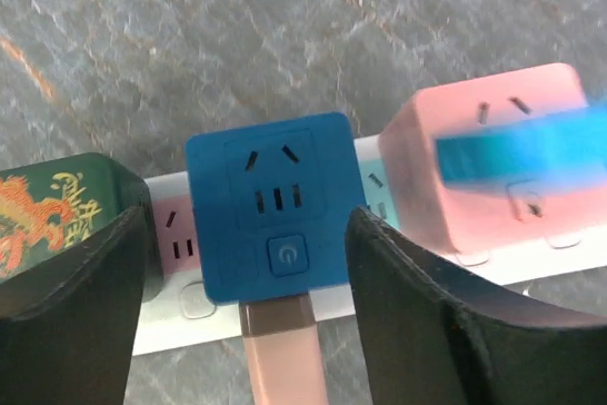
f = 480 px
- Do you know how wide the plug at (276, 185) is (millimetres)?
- 57 millimetres
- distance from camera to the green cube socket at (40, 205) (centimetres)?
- 16.6 centimetres
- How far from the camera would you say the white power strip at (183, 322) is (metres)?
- 0.214 metres
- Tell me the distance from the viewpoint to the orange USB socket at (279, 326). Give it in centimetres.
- 16.8 centimetres
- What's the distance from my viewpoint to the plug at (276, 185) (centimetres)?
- 16.5 centimetres
